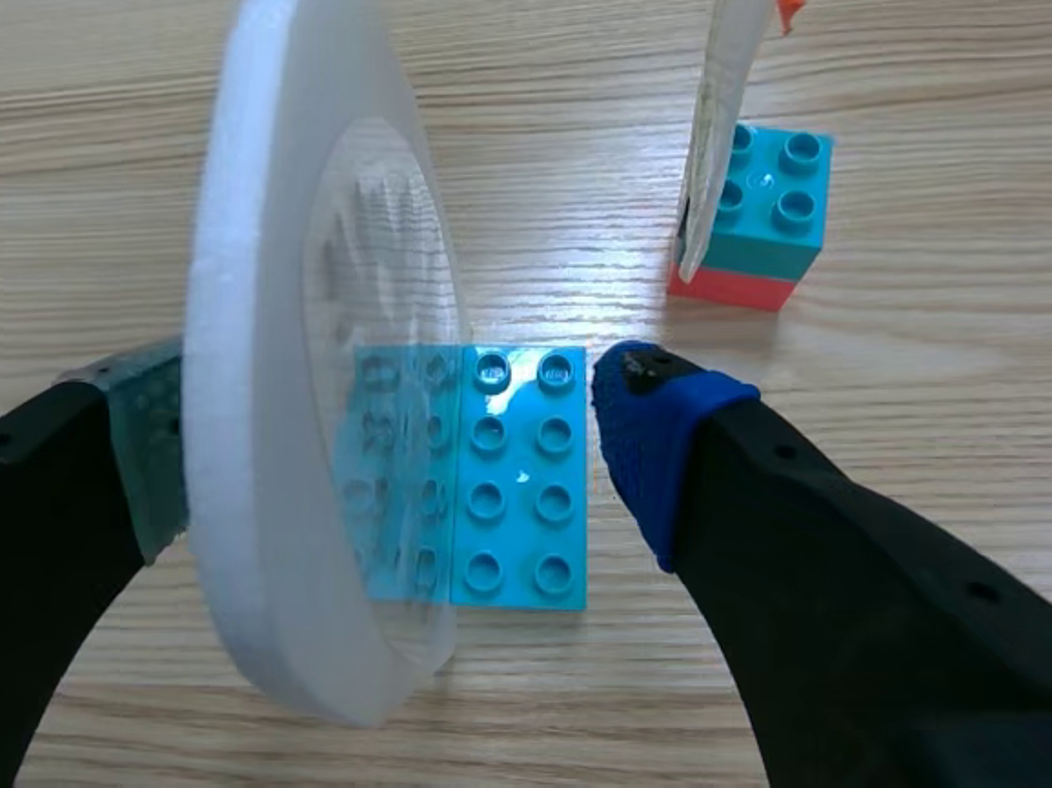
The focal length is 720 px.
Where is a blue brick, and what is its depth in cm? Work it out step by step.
Location: (770, 213)
Edge pixels: (759, 274), (783, 132)
Span in the image = √((783 - 759)² + (274 - 132)²) = 144 px
Real span ≈ 3.5 cm
Distance from the camera = focal length × real span / span in the image = 720 × 3.5 / 144 = 17.5 cm
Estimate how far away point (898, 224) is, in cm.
21.1
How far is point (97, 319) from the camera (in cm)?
22.7
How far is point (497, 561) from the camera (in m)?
0.16
